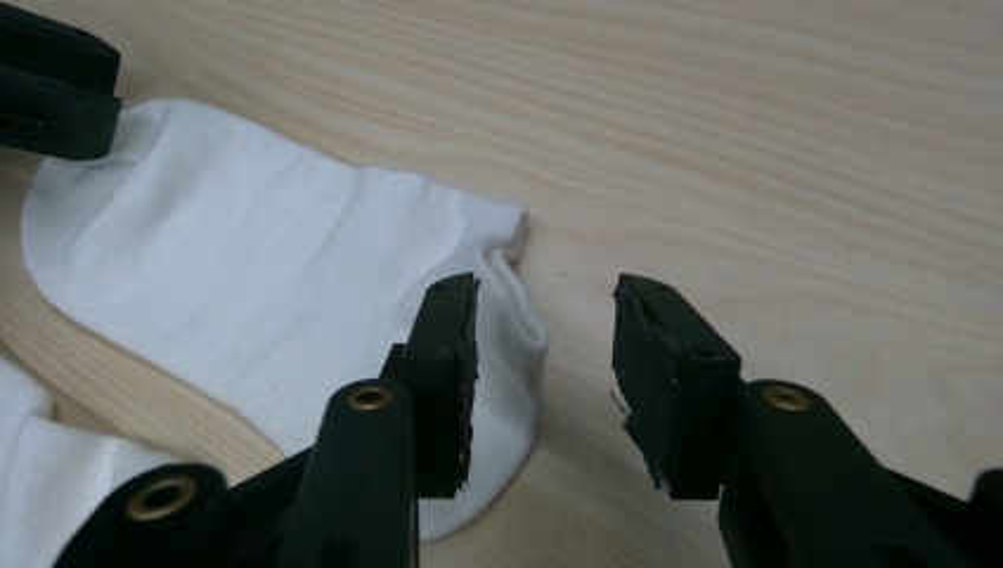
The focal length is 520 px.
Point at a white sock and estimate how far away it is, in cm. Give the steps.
Position in the image: (242, 254)
Edges: (228, 404), (369, 169)
Span in the image = √((369 − 228)² + (404 − 169)²) = 274 px
True span ≈ 8.2 cm
Distance from the camera = focal length × true span / span in the image = 520 × 8.2 / 274 = 15.6 cm
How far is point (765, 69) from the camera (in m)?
0.17
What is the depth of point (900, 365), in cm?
12.3
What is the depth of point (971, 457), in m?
0.11
